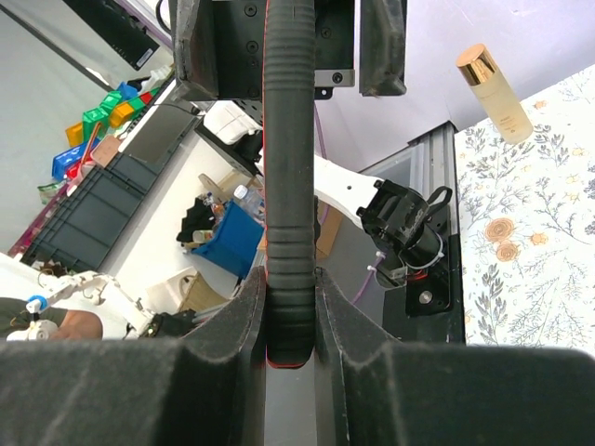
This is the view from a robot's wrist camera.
The image puts the spot at pixel column 123, row 42 at a depth of 84cm.
From the viewpoint of this photo, the spot at pixel column 189, row 178 is 265cm away.
The distance from the camera to the spot at pixel column 217, row 278 is 257cm.
